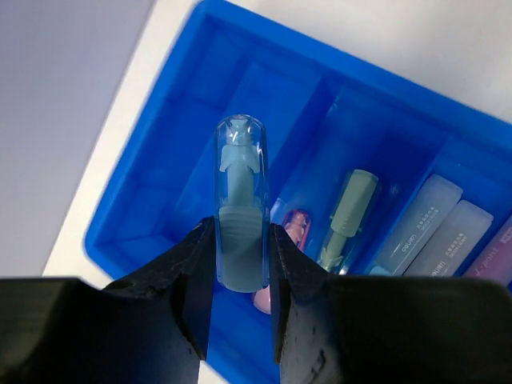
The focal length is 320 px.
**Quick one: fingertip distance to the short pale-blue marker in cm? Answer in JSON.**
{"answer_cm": 2.7}

